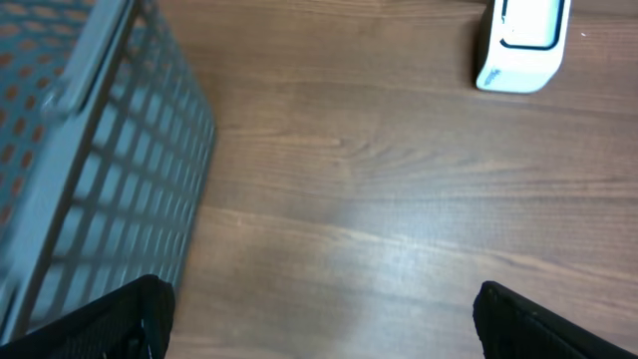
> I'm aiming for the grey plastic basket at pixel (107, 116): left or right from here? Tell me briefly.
Left, I think.
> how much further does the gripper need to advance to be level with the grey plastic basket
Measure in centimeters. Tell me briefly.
14.4 cm in the pointing direction.
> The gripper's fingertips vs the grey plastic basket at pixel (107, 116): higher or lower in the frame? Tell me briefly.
The gripper's fingertips are lower in the frame.
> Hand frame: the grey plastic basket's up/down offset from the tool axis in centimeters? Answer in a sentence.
You need 1.5 cm up.
